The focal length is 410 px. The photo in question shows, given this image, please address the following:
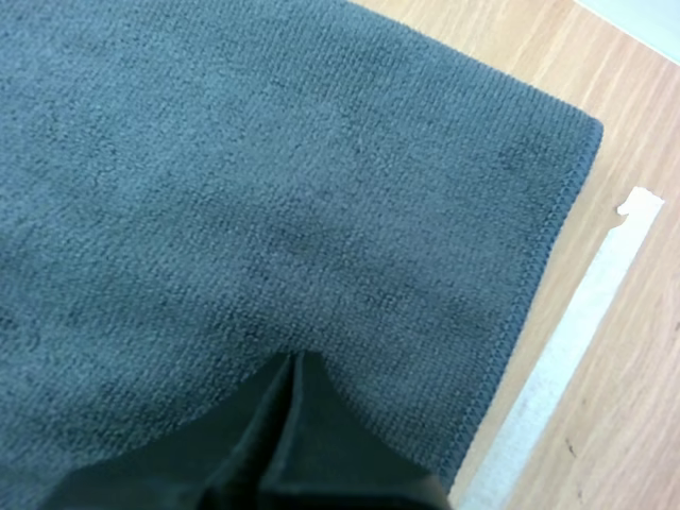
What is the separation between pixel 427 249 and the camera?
12.3cm

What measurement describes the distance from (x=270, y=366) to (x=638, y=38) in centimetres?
17.9

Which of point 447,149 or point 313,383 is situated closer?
point 313,383

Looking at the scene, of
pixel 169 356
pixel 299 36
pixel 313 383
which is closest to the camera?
pixel 313 383

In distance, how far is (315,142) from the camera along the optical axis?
127 millimetres

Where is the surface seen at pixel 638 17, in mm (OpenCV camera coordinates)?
(112, -93, 157)

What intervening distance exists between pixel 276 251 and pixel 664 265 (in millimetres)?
130

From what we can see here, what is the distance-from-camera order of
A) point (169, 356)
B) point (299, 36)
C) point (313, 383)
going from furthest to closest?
point (299, 36) → point (169, 356) → point (313, 383)

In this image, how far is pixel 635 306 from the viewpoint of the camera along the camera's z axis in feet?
0.444

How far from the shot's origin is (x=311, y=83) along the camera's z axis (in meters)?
0.131

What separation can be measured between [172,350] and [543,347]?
0.113 m

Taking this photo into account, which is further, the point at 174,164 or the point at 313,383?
the point at 174,164

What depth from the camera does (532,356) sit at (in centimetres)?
13.0

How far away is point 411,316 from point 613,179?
0.299 feet

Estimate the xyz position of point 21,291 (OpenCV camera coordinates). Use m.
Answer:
(-0.091, 0.009, 0.115)

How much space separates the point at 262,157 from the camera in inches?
4.95

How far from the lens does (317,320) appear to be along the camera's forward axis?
117 mm

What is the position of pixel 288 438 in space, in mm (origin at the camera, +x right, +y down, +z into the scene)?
(-9, 29, 66)

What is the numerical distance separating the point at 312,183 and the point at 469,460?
0.096 m

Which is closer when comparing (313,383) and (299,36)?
(313,383)

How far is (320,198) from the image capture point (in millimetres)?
123

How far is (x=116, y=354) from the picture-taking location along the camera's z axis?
11.3cm
